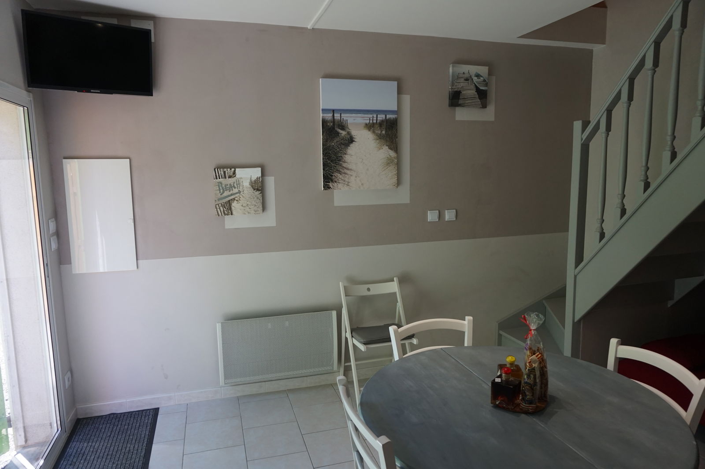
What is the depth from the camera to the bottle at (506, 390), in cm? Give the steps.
Edge pixels: (505, 364), (505, 409)
True size parallel to the image plane: about 15.5 cm
Size in pixels = 409 - 364 = 45 px
Focal length: about 470 px
Distance = focal length * true size / size in pixels = 470 * 15.5 / 45 = 161.9 cm
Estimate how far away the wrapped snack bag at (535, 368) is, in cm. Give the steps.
Edge pixels: (533, 312), (533, 412)
True size parallel to the image plane: about 34.0 cm
Size in pixels = 412 - 312 = 100 px
Distance = focal length * true size / size in pixels = 470 * 34.0 / 100 = 159.8 cm
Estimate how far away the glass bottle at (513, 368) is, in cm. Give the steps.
Edge pixels: (497, 372), (523, 372)
True size parallel to the image plane: about 9.4 cm
Size in pixels = 523 - 497 = 26 px
Distance = focal length * true size / size in pixels = 470 * 9.4 / 26 = 169.9 cm
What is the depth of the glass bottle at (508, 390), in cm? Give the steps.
Edge pixels: (505, 364), (505, 409)
True size parallel to the image plane: about 15.4 cm
Size in pixels = 409 - 364 = 45 px
Distance = focal length * true size / size in pixels = 470 * 15.4 / 45 = 160.8 cm
